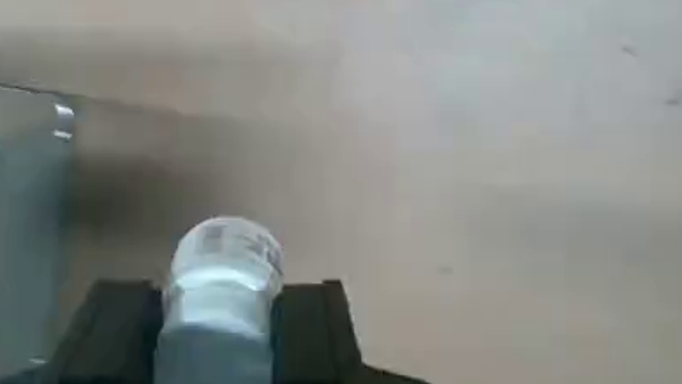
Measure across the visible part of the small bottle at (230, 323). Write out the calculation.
Real size ≈ 2.0 cm
Endpoints: (164, 316), (271, 328)
Size in the image = √((271 - 164)² + (328 - 316)²) = 108 px
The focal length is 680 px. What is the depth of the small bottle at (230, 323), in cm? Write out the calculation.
Depth = focal length · real size / size in the image = 680 · 2.0 / 108 = 12.6 cm
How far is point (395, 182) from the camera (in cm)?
36.1
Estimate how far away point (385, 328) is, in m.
0.368
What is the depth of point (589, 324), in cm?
36.5
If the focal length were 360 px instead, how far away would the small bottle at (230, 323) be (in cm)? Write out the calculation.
Depth = focal length · real size / size in the image = 360 · 2.0 / 108 = 6.7 cm
